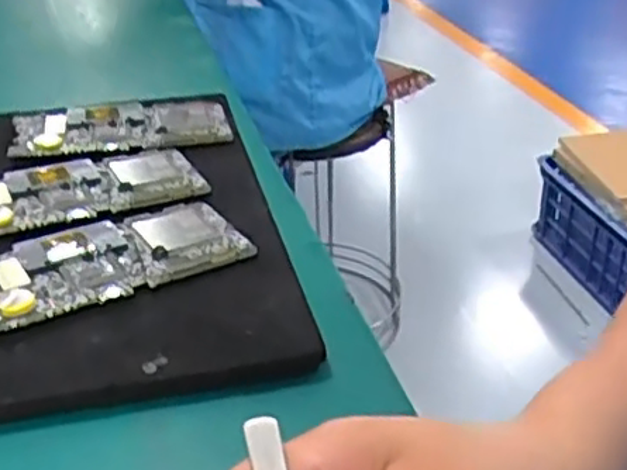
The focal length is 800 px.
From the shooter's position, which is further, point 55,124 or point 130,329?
point 55,124

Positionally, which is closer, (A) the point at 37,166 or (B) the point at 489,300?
(A) the point at 37,166

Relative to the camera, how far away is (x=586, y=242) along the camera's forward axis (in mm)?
1501

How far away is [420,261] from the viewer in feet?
5.723

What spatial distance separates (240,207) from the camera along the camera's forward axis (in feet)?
1.600

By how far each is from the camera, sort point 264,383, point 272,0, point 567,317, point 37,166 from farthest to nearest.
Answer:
point 567,317 > point 272,0 > point 37,166 > point 264,383

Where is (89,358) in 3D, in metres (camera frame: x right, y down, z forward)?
(-0.104, 0.057, 0.374)

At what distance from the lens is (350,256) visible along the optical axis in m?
1.571

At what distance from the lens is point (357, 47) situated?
3.663 ft

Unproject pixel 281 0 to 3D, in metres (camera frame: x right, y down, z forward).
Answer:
(-0.041, -0.299, 1.027)

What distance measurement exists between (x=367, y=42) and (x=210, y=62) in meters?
0.408

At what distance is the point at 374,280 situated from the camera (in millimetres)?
1565

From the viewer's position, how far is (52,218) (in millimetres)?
468

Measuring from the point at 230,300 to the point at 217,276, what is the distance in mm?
22

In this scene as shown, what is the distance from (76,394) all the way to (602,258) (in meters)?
1.286

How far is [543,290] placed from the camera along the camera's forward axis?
1.513 metres

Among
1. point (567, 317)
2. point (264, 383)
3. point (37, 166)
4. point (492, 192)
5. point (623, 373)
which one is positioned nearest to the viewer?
point (623, 373)

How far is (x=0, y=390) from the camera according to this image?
0.353m

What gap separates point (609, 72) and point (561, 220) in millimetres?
759

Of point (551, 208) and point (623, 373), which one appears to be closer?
point (623, 373)

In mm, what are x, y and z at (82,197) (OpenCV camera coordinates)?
(-141, -23, 492)

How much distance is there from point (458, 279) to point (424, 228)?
141 millimetres

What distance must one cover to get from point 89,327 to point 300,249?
0.131 metres
